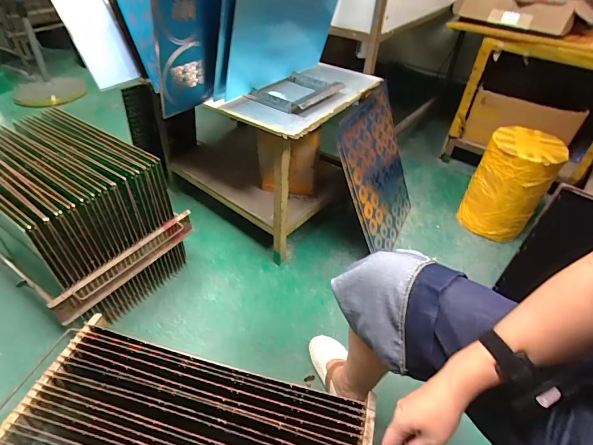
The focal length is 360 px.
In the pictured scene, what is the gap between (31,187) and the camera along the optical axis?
2.521 ft

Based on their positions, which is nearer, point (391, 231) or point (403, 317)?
point (403, 317)

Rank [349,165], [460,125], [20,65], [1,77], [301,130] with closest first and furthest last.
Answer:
[301,130] < [349,165] < [460,125] < [1,77] < [20,65]

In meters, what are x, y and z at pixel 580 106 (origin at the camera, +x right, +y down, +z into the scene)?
(1.094, -0.449, 1.398)

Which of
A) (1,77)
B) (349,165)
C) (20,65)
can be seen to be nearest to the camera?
(349,165)

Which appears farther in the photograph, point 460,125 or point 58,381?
point 460,125

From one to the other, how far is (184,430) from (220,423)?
59mm

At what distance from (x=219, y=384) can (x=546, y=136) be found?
4.205ft

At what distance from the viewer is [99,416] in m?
0.595

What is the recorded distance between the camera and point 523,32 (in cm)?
137.0

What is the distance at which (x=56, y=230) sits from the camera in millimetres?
732

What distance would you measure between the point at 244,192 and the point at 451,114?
1.256 metres

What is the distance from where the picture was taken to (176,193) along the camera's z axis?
1376 mm

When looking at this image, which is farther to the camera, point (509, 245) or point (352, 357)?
point (509, 245)

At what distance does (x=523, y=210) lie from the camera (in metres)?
1.216

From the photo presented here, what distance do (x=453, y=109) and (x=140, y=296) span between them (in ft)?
5.545

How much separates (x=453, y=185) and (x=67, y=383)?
1.481 m

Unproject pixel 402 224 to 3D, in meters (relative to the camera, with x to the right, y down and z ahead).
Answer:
(0.382, 0.007, 1.311)

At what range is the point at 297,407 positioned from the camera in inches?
24.59

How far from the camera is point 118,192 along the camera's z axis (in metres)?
0.810

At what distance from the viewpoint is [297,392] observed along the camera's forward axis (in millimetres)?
643

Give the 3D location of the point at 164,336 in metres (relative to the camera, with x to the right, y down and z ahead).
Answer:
(-0.338, 0.292, 0.920)

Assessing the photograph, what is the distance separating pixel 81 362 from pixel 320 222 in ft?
2.691
